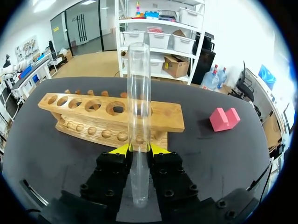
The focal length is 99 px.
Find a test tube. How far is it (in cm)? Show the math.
Position in the image: (138, 93)
Edges: (128, 124), (150, 124)
Span in pixels = 150 − 128 = 22 px
Physical span ≈ 2.0 cm
Depth = focal length × physical span / span in pixels = 99 × 2.0 / 22 = 9.0 cm
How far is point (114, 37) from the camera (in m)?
2.384
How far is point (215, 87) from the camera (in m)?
1.218
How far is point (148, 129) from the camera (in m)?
0.091
